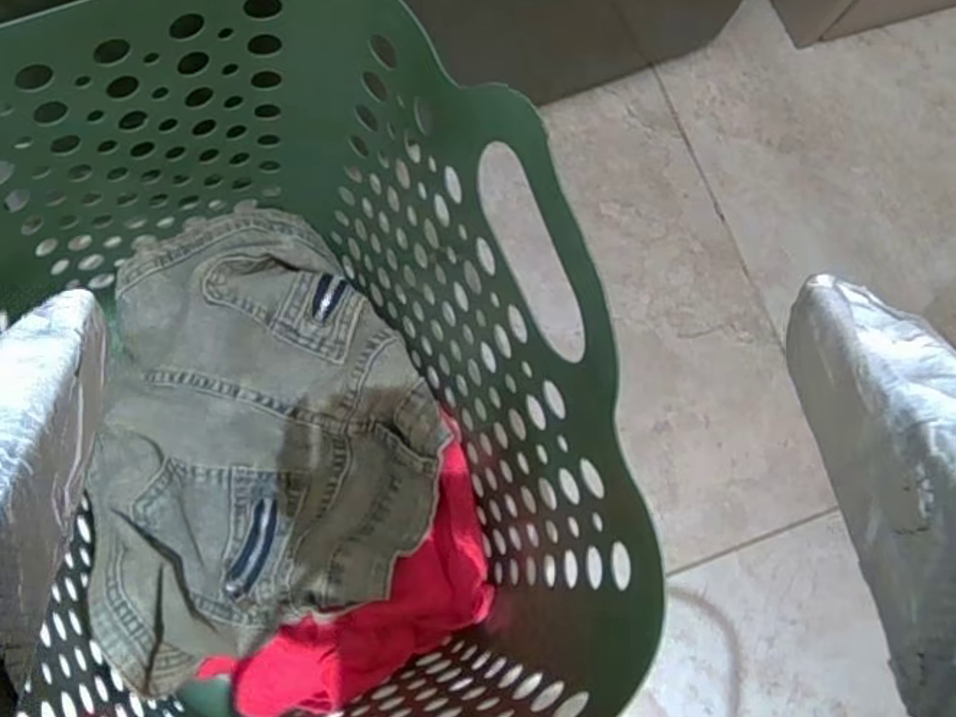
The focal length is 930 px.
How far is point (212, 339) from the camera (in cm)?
60.2
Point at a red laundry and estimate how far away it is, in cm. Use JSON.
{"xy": [334, 657], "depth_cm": 58.0}
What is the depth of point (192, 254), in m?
0.622
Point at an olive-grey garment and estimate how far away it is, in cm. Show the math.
Position in the image: (264, 467)
Endpoints: (144, 246), (307, 613)
Apparent span = √((307 - 144)² + (613 - 246)²) = 402 px
True span ≈ 26.3 cm
Distance from the camera = focal length × true span / apparent span = 930 × 26.3 / 402 = 60.8 cm
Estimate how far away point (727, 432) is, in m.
0.692
